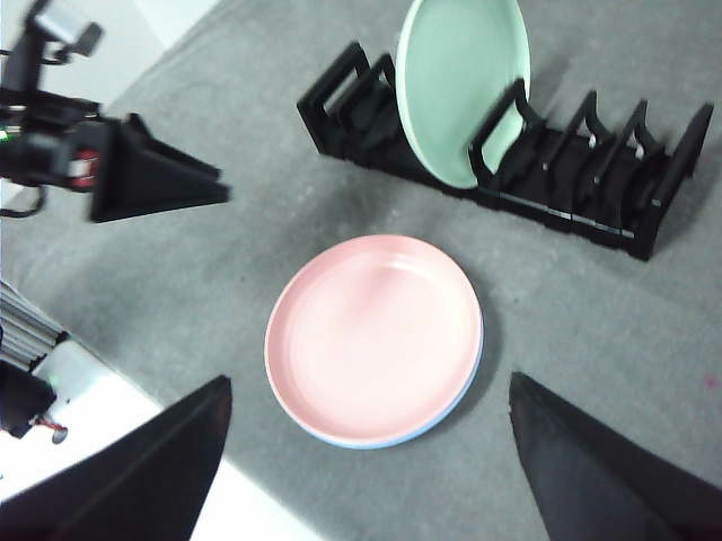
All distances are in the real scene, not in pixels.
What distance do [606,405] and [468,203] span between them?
0.24 m

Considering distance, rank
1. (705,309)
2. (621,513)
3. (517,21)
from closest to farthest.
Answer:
(621,513) → (705,309) → (517,21)

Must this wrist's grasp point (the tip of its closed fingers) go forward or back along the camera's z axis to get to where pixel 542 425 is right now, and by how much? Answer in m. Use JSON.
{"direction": "back", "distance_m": 0.022}

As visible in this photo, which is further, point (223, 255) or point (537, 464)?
point (223, 255)

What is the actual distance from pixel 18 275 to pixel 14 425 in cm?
25.2

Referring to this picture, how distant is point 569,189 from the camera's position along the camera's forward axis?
18.98 inches

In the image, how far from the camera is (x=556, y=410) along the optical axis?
100 millimetres

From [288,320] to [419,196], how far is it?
202 mm

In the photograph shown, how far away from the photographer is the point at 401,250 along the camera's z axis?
0.51 metres

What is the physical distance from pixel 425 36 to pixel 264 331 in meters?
0.32

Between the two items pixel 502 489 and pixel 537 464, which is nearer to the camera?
pixel 537 464

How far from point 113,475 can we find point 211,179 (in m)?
0.31

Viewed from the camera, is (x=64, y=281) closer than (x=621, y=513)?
No

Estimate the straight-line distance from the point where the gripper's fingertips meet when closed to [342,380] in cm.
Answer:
34.9

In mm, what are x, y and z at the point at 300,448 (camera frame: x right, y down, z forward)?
(-61, 159, 450)

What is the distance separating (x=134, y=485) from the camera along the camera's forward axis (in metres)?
0.08

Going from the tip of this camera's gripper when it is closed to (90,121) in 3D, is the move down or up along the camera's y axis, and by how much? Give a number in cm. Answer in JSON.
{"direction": "up", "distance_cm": 12.6}

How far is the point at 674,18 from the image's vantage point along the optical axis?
0.60 meters

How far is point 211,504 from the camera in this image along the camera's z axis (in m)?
0.45

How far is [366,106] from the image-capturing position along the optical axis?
2.006 feet

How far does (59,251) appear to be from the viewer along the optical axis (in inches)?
27.41

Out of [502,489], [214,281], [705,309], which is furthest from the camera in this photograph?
[214,281]

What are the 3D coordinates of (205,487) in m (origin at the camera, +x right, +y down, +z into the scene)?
(-0.035, 0.046, 0.108)

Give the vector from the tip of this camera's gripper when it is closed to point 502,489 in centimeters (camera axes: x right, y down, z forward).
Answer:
(9.9, 13.8, 26.3)

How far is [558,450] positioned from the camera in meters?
0.10

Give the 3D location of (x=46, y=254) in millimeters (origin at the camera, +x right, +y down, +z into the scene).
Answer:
(-444, -20, 703)

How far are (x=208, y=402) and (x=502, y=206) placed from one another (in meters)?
0.46
